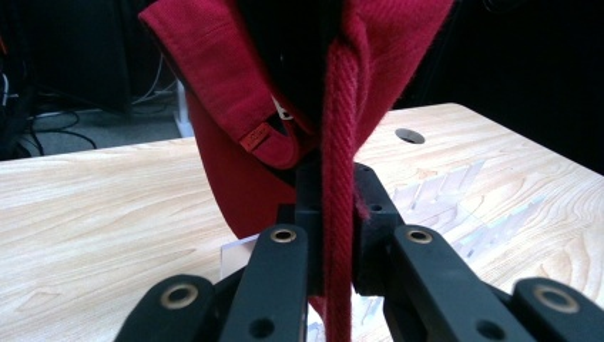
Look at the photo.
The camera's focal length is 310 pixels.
The spot at pixel (372, 185) is at a depth of 3.6 inches.
The spot at pixel (422, 163) sits 17.2 inches from the camera.
The spot at pixel (513, 177) has a depth from the camera of 17.6 inches.
The z-distance from the camera to the spot at pixel (160, 231) is 10.4 inches.
The scene depth at the spot at pixel (40, 19) is 47.6 inches.
The spot at pixel (422, 163) and the spot at pixel (372, 185) are 14.8 inches apart.
